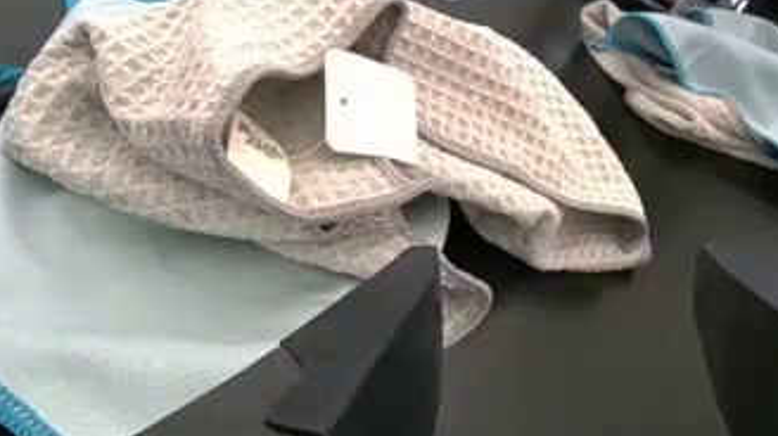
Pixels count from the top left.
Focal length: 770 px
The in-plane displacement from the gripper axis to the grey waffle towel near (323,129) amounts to 6.7 centimetres to the left and 2.2 centimetres down.
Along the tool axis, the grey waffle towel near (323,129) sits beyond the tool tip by 14.5 centimetres.
